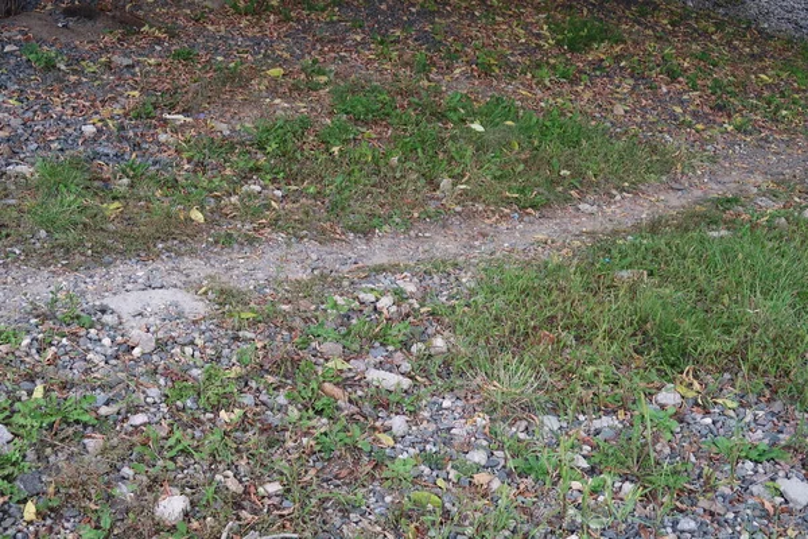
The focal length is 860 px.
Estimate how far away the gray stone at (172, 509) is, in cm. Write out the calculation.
Edges: (154, 509), (189, 509)
True size ≈ 12.2 cm
Size in pixels = 189 − 154 = 35 px
Depth = focal length × true size ÷ size in pixels = 860 × 12.2 ÷ 35 = 299.8 cm
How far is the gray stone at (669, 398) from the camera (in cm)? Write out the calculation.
Edges: (653, 398), (682, 398)
True size ≈ 12.8 cm
Size in pixels = 682 − 653 = 29 px
Depth = focal length × true size ÷ size in pixels = 860 × 12.8 ÷ 29 = 379.6 cm
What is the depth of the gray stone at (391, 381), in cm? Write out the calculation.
Edges: (364, 373), (412, 386)
True size ≈ 21.8 cm
Size in pixels = √((412 − 364)² + (386 − 373)²) = 50 px
Depth = focal length × true size ÷ size in pixels = 860 × 21.8 ÷ 50 = 375.0 cm
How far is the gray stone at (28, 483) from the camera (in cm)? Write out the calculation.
Edges: (17, 486), (41, 476)
True size ≈ 9.1 cm
Size in pixels = √((41 − 17)² + (486 − 476)²) = 26 px
Depth = focal length × true size ÷ size in pixels = 860 × 9.1 ÷ 26 = 301.0 cm
